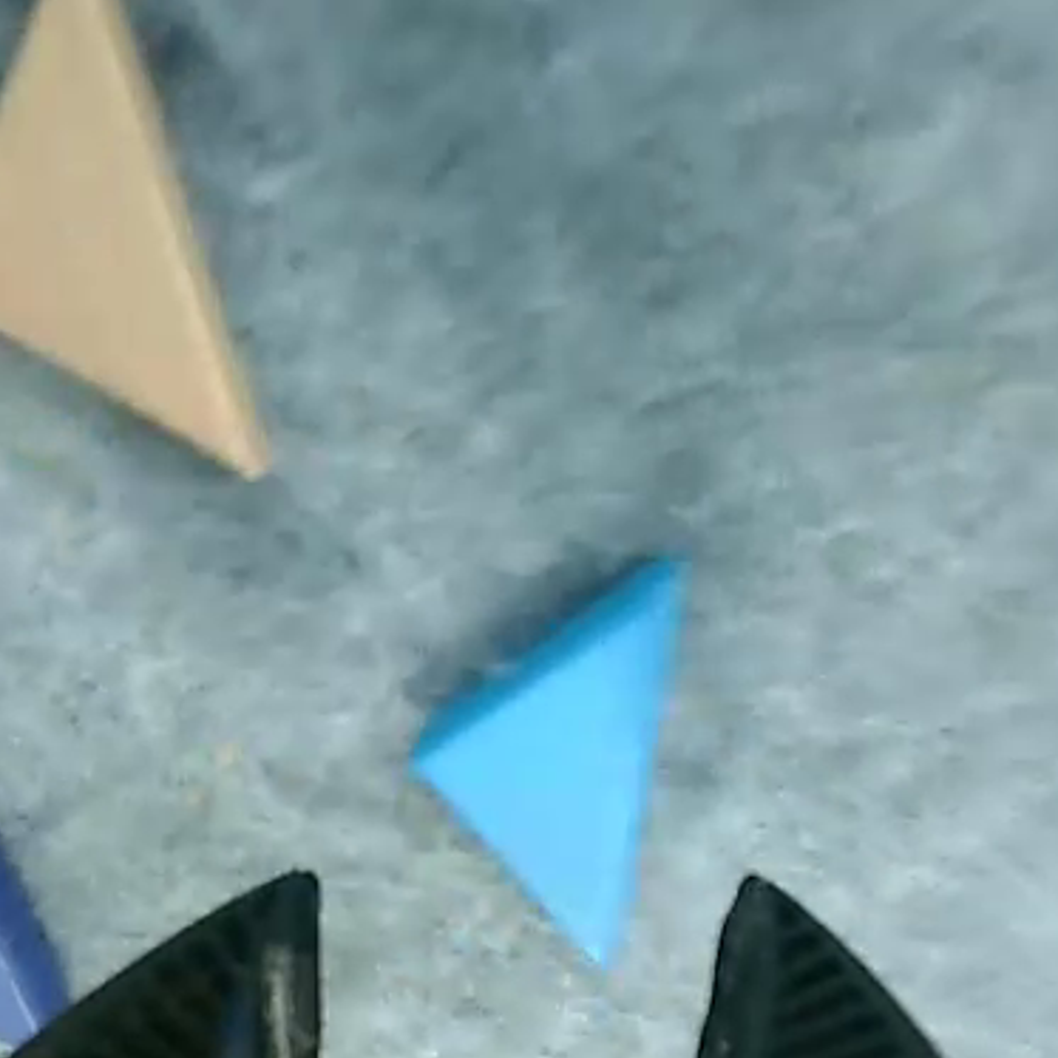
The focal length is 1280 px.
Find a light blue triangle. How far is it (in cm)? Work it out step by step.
Location: (565, 758)
Opposite edges: (425, 725), (652, 764)
Apparent size = √((652 − 425)² + (764 − 725)²) = 230 px
Actual size ≈ 2.4 cm
Depth = focal length × actual size / apparent size = 1280 × 2.4 / 230 = 13.4 cm
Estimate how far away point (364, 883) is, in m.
0.154
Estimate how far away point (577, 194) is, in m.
0.117
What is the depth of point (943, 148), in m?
0.112
